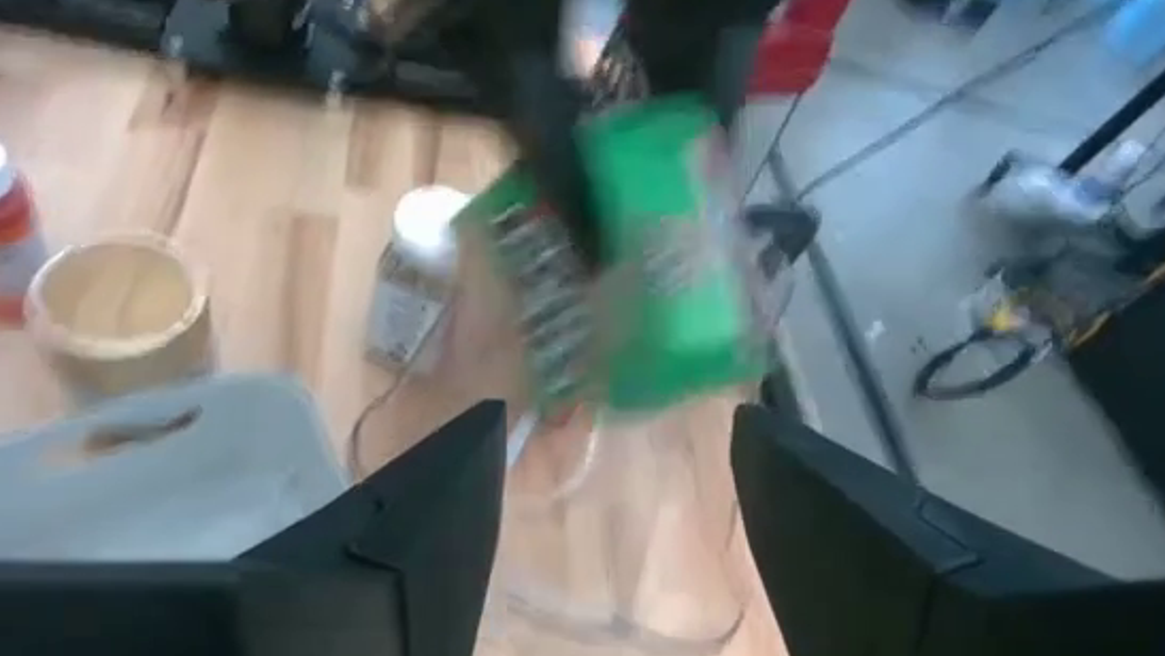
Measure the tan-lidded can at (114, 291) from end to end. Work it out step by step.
True span ≈ 6.1 cm
Opposite edges: (102, 239), (137, 389)
Span in the image = √((137 - 102)² + (389 - 239)²) = 154 px
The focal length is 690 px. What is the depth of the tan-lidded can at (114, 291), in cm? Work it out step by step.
Depth = focal length · true span / span in the image = 690 · 6.1 / 154 = 27.3 cm
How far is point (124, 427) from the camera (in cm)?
27.3
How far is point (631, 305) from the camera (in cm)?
16.6
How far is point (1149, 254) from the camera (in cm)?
231.9
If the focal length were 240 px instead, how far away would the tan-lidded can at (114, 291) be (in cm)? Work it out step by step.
Depth = focal length · true span / span in the image = 240 · 6.1 / 154 = 9.5 cm
